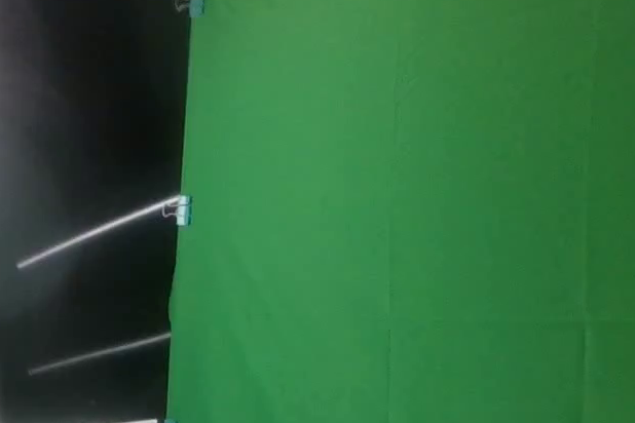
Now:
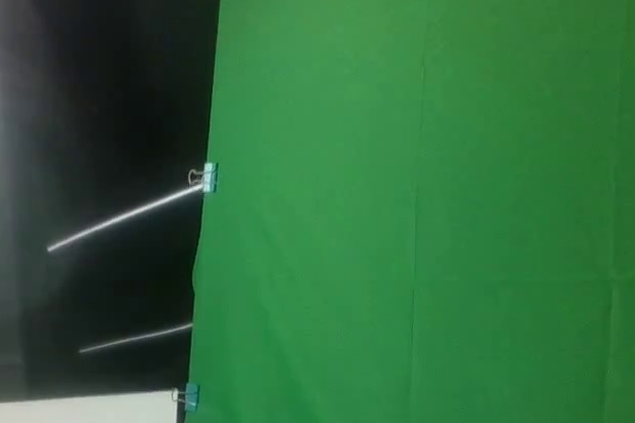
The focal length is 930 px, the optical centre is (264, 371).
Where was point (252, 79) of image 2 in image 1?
[228, 114]
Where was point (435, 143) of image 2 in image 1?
[411, 182]
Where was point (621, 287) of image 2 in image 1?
[597, 332]
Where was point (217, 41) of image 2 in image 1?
[192, 75]
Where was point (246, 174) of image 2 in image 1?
[219, 205]
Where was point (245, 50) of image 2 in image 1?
[220, 85]
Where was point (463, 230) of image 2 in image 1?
[440, 270]
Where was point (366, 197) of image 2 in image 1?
[343, 235]
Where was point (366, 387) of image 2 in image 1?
out of view
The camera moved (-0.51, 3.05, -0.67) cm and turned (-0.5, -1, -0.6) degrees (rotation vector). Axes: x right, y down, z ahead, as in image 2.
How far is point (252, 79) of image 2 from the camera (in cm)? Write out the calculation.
In image 1: (228, 114)
Lens distortion: small
Corrected for the turn = (228, 114) rotated by (0.5, 1, 0.6) degrees = (247, 105)
Shift in y = 105 − 79 = 26 px
Pixels from centre = 105 − 371 = -266 px
Depth = (focal length × move down − pixels from centre × move ahead) / shift = (930 × 3.05 − (-266) × (-0.67)) / 26 = (2836.5 − 178.22) / 26 = 2658.28 / 26 = 102.2 cm
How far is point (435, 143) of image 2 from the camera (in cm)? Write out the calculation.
In image 1: (411, 182)
Lens distortion: small
Corrected for the turn = (411, 182) rotated by (0.5, 1, 0.6) degrees = (430, 175)
Shift in y = 175 − 143 = 32 px
Pixels from centre = 175 − 371 = -196 px
Depth = (focal length × move down − pixels from centre × move ahead) / shift = (930 × 3.05 − (-196) × (-0.67)) / 32 = (2836.5 − 131.32) / 32 = 2705.18 / 32 = 84.5 cm
